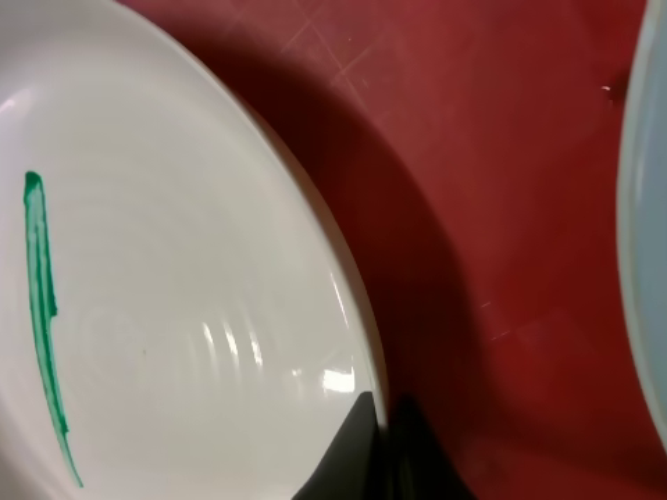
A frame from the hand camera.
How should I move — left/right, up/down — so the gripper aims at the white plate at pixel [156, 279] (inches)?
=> left 2.4 in and up 0.6 in
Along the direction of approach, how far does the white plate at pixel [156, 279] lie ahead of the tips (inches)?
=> 1.2 in
